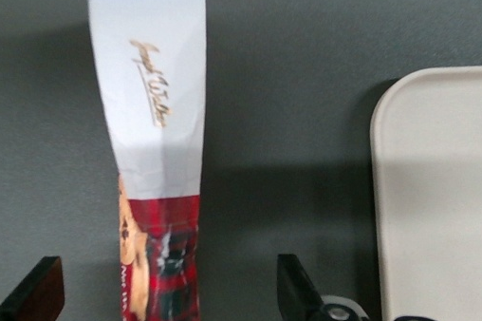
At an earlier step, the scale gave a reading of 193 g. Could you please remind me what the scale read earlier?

193 g

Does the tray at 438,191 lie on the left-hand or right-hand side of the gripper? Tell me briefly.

Confirmed: right.

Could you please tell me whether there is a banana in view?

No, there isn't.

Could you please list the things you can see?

Slim white and red packet, pale tray, gripper fingers, dark surface

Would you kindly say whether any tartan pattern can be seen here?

Yes, a red and green tartan pattern is visible.

